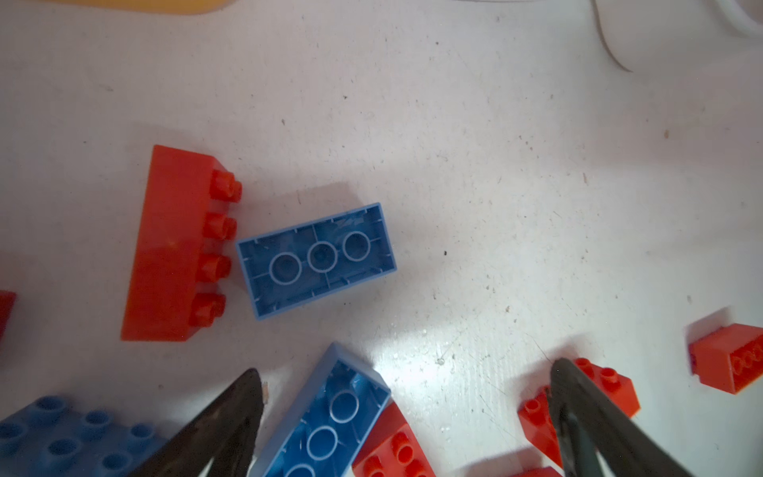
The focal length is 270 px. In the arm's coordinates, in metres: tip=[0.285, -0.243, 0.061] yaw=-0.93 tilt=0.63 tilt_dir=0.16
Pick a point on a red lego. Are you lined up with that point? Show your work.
Red lego: pixel (173, 247)
Spot straight below the gripper: (352, 347)
Offset right in the picture: about -0.071 m
Offset up in the picture: about 0.047 m
Picture right, in the arm's axes = (cos(yaw), sin(yaw)) = (cos(-0.93), sin(-0.93)) = (0.598, -0.802)
Picture up, in the arm's axes = (-sin(yaw), cos(yaw)) = (0.802, 0.598)
Move = offset right * picture right + offset up * picture up = -0.071 * (0.598, -0.802) + 0.047 * (0.802, 0.598) = (-0.005, 0.085) m
New position = tip + move = (0.285, -0.243) + (-0.005, 0.085) = (0.280, -0.158) m
Distance to move = sqrt((-0.005)^2 + 0.085^2) = 0.085 m
Lined up (within 0.02 m)? 0.085 >= 0.02, so no
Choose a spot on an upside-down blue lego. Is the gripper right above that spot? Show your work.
Upside-down blue lego: pixel (326, 425)
Spot straight below the gripper: (352, 347)
Offset right in the picture: about -0.015 m
Offset up in the picture: about -0.025 m
Picture right, in the arm's axes = (cos(yaw), sin(yaw)) = (cos(-0.93), sin(-0.93)) = (0.598, -0.802)
Picture up, in the arm's axes = (-sin(yaw), cos(yaw)) = (0.802, 0.598)
Move = offset right * picture right + offset up * picture up = -0.015 * (0.598, -0.802) + (-0.025) * (0.802, 0.598) = (-0.029, -0.003) m
New position = tip + move = (0.285, -0.243) + (-0.029, -0.003) = (0.256, -0.246) m
Distance to move = sqrt((-0.029)^2 + (-0.003)^2) = 0.029 m
Lined up (within 0.02 m)? 0.029 >= 0.02, so no
